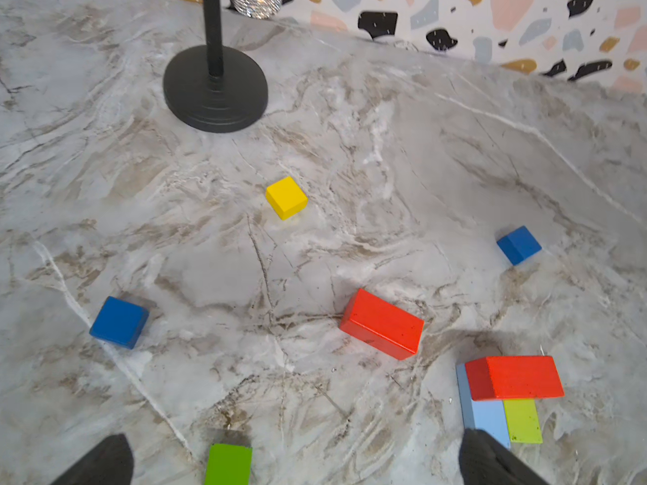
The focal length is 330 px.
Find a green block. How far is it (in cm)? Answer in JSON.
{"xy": [230, 458], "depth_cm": 23.2}
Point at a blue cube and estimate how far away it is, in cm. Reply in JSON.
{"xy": [121, 318], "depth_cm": 25.6}
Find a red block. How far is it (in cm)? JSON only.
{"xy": [375, 320], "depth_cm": 27.3}
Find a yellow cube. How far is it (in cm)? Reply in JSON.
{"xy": [286, 196], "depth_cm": 32.4}
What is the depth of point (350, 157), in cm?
37.6
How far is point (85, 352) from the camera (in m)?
0.26
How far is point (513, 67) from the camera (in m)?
0.53
